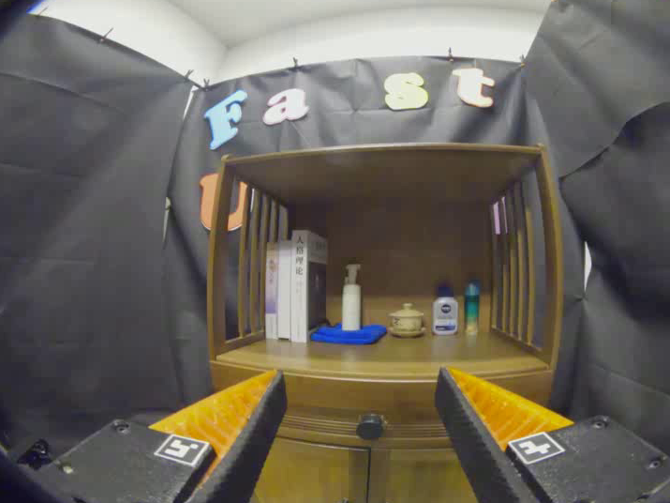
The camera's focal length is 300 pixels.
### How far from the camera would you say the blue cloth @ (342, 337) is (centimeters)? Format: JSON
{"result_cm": 62.4}

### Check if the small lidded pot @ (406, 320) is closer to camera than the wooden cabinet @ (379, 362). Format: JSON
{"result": false}

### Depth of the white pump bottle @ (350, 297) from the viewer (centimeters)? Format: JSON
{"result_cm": 72.6}

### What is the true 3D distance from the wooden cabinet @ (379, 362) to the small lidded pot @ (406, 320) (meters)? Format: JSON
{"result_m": 0.210}

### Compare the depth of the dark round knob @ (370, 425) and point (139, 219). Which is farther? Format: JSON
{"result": "point (139, 219)"}

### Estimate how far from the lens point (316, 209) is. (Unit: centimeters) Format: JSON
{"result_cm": 82.0}

